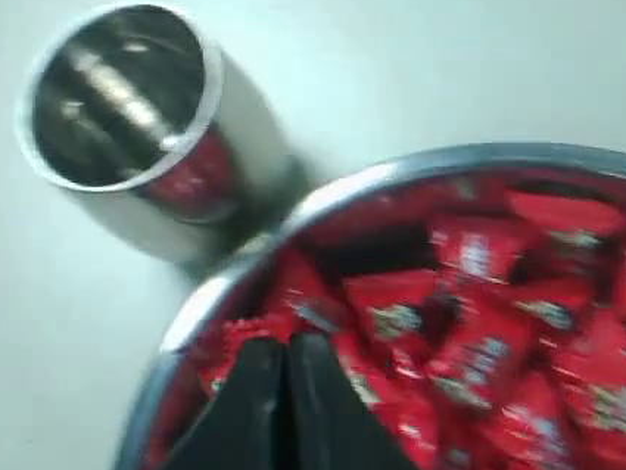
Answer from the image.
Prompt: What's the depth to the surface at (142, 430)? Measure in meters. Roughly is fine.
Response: 0.22 m

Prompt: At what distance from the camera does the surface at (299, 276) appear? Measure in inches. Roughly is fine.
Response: 9 in

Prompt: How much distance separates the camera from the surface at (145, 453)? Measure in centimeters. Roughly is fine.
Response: 22 cm

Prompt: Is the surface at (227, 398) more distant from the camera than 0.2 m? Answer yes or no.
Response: No

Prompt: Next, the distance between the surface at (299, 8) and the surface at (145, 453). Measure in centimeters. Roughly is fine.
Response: 19 cm

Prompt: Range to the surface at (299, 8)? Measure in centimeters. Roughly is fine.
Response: 30 cm

